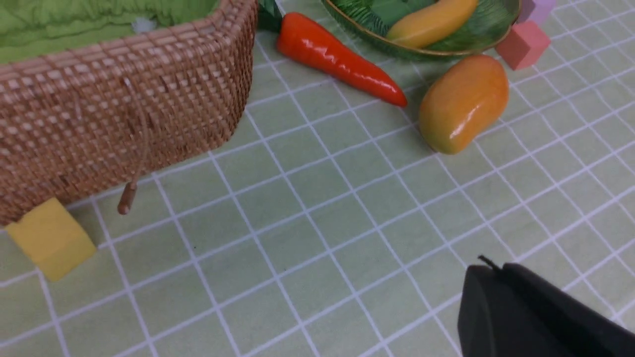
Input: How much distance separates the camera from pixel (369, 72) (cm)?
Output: Somewhere near 44.4 centimetres.
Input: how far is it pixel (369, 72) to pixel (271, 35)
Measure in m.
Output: Roughly 0.118 metres in a straight line.
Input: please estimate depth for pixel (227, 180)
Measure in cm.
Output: I'd estimate 38.0 centimetres.
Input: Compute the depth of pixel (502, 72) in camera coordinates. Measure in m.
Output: I'd say 0.435 metres.
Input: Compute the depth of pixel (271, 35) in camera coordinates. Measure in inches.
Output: Looks like 18.9 inches.
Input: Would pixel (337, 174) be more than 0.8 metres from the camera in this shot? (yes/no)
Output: No.
